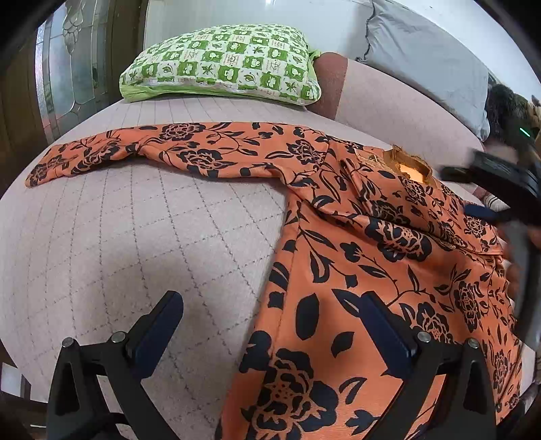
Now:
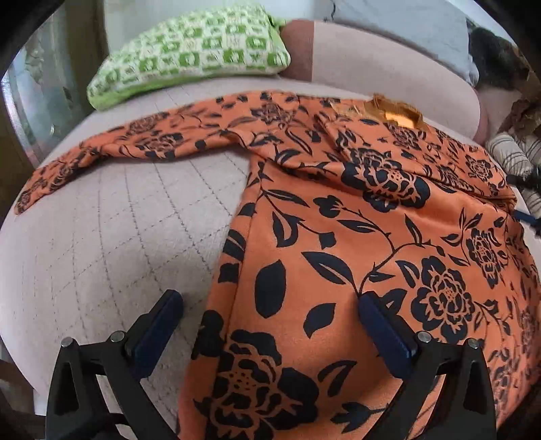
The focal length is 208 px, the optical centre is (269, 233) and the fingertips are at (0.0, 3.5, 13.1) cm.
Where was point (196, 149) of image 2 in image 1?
[239, 175]
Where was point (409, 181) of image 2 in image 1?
[417, 239]
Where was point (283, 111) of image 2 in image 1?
[314, 151]
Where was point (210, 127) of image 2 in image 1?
[249, 154]
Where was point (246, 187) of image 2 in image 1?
[286, 223]
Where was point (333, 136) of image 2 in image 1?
[357, 186]
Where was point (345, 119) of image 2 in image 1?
[366, 169]
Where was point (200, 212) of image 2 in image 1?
[243, 239]
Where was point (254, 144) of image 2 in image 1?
[294, 183]
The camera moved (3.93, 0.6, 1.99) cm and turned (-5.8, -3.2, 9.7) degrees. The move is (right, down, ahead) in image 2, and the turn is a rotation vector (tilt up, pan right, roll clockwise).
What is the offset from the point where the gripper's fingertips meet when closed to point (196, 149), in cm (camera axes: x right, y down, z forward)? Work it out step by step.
In image 1: (239, 175)
Lens distortion: too large to triangulate
Depth by eye ≈ 17.6 cm
Right of the camera ≈ -6.9 cm
Down from the camera ≈ -7.9 cm
From the fingertips = (right, down, depth) - fingertips = (-6.9, -7.9, 17.6) - (0.0, 3.5, 13.1) = (-6.9, -11.4, 4.5) cm
Between the fingers? no
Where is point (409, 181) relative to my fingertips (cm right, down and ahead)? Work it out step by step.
In image 1: (417, 239)
Lens distortion: too large to triangulate
Depth by eye ≈ 14.0 cm
Right of the camera ≈ 11.6 cm
Down from the camera ≈ -4.3 cm
From the fingertips = (right, down, depth) - fingertips = (11.6, -4.3, 14.0) - (0.0, 3.5, 13.1) = (11.6, -7.8, 0.9) cm
Between the fingers? no
